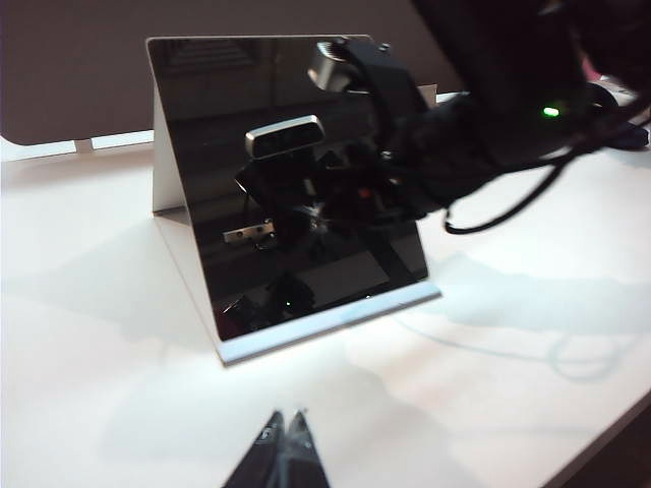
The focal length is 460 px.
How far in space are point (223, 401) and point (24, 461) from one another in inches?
4.31

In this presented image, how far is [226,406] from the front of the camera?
0.957 feet

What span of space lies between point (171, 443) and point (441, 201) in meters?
0.216

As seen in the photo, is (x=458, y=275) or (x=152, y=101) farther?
(x=152, y=101)

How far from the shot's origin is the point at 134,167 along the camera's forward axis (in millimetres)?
636

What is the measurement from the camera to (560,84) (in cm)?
21.5

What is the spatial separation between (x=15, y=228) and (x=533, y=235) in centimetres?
55.0

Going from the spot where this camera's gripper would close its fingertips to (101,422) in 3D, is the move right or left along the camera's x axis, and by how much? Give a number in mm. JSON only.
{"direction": "left", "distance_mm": 130}

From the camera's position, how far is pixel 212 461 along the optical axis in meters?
0.259

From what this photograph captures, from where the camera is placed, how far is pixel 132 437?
0.884ft

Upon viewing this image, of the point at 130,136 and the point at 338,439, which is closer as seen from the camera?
the point at 338,439

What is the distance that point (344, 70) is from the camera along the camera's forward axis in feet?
1.007

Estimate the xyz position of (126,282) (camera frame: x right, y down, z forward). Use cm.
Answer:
(-18.0, 3.2, 40.3)

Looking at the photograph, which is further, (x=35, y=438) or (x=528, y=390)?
(x=528, y=390)

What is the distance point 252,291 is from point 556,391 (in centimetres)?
22.7

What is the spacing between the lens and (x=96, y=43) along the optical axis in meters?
0.616

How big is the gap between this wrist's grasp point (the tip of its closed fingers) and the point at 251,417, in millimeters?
207

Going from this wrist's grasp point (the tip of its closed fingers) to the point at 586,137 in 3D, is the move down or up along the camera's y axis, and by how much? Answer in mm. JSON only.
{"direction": "up", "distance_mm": 90}

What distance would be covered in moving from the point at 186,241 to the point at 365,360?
0.236 metres

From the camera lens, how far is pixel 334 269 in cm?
38.6

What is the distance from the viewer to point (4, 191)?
1.804 feet

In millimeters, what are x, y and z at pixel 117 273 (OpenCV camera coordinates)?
(-192, 26, 412)

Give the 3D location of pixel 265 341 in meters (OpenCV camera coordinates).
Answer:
(-0.051, 0.072, 0.346)

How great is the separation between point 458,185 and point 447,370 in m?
0.136

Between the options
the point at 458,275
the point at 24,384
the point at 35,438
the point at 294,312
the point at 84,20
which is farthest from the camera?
the point at 84,20

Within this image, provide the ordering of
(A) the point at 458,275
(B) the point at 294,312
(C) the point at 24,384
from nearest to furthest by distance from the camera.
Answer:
(C) the point at 24,384 < (B) the point at 294,312 < (A) the point at 458,275

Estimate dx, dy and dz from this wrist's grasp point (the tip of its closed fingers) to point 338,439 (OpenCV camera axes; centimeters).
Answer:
(1.2, 7.7, 18.0)
